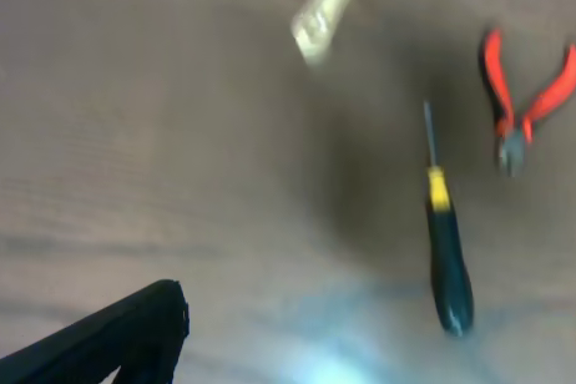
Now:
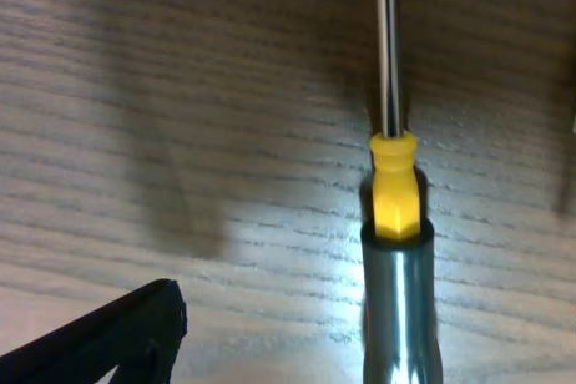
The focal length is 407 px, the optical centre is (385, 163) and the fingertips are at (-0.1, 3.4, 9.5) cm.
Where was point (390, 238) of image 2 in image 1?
[439, 211]
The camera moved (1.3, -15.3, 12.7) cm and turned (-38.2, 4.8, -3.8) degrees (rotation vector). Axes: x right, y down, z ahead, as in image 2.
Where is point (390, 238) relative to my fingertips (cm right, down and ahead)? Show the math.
Match in image 1: (439, 211)
Lens distortion: small
Corrected for the turn = (439, 211) rotated by (38.2, -4.8, 3.8) degrees = (416, -82)
Parallax in y = -82 - 238 = -320 px
Pixels from centre = -82 - 163 = -245 px
Depth = (focal length × move down - pixels from centre × move ahead) / parallax = (407 × (-15.3) - (-245) × 12.7) / (-320) = (-6227.1 - (-3111.5)) / (-320) = -3115.6 / (-320) = 9.7 cm
Right of the camera = (x - centre x) × depth / focal length = (390 - 385) × 9.7 / 407 = 0.1 cm
Down from the camera = (y - centre y) × depth / focal length = (238 - 163) × 9.7 / 407 = 1.8 cm
Offset = (right, down, depth) - fingertips = (0.1, 1.8, 9.7) - (-0.1, 3.4, 9.5) = (0.2, -1.6, 0.2) cm
Between the fingers? maybe
